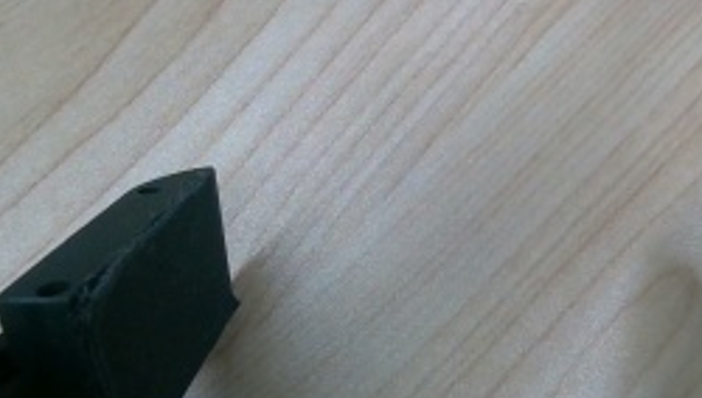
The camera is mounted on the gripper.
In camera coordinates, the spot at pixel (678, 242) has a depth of 9.8 centimetres.
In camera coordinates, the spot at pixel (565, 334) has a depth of 9.4 centimetres.
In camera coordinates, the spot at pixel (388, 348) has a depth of 9.6 centimetres.
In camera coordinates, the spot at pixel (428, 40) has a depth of 12.2 centimetres.
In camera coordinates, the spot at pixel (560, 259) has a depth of 10.0 centimetres.
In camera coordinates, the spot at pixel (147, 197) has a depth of 8.5 centimetres.
